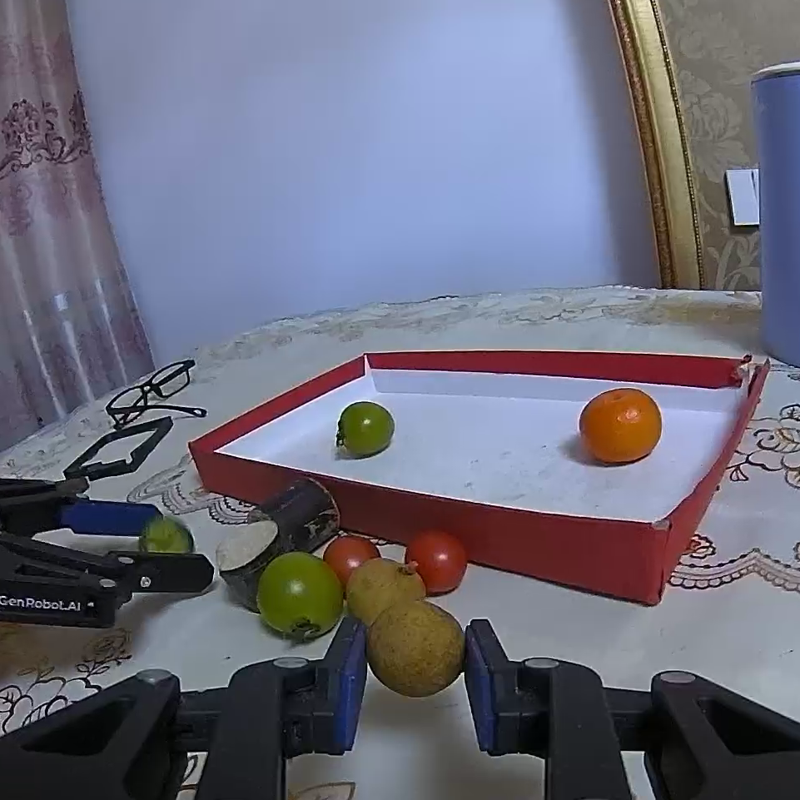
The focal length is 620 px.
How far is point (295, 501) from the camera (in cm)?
29.8
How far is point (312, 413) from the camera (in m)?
0.48
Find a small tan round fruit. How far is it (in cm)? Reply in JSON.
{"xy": [414, 642], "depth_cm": 13.0}
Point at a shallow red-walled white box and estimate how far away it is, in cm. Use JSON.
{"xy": [484, 461], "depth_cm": 35.9}
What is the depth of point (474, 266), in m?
1.10
